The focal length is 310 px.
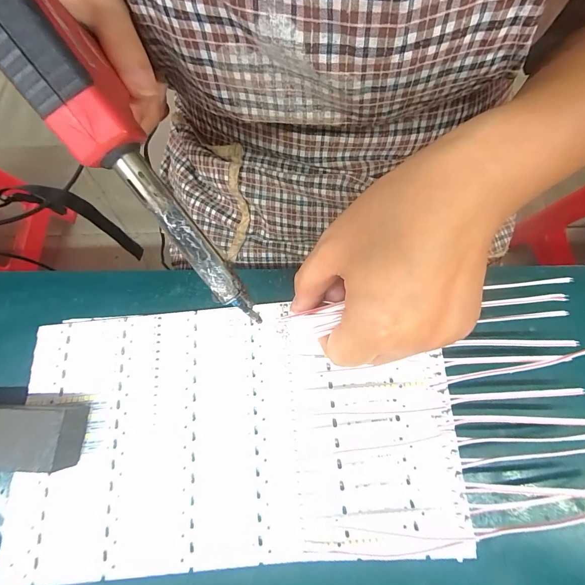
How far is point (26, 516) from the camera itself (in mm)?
193

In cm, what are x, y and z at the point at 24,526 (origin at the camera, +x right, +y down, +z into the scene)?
(-15.1, 13.1, 19.2)

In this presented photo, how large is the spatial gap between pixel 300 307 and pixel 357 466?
3.85 inches

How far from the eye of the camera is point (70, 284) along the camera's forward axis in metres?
0.238

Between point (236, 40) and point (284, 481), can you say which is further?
point (284, 481)

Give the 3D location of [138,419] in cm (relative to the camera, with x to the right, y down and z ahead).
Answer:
(-9.5, 7.7, 20.3)

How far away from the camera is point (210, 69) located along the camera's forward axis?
17.5cm

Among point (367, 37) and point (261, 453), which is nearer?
point (367, 37)

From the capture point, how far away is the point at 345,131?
21.9cm

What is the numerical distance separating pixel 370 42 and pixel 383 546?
0.843ft

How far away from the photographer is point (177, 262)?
37.2 cm

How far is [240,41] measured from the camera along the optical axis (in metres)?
0.158

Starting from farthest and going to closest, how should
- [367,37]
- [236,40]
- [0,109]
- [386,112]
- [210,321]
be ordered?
1. [0,109]
2. [210,321]
3. [386,112]
4. [236,40]
5. [367,37]

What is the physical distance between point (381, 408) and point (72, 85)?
0.722 ft

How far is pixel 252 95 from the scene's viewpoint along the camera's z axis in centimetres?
18.5

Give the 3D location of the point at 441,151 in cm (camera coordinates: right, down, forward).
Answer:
(6.6, -6.3, 13.2)

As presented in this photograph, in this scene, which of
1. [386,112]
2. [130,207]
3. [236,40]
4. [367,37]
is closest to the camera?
[367,37]

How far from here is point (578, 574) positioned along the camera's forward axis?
0.573ft

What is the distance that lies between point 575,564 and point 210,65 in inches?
13.55

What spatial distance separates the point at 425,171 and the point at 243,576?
0.763 ft

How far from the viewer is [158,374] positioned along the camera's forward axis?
0.208m

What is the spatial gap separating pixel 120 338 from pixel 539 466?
0.902 feet

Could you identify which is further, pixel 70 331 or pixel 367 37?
pixel 70 331
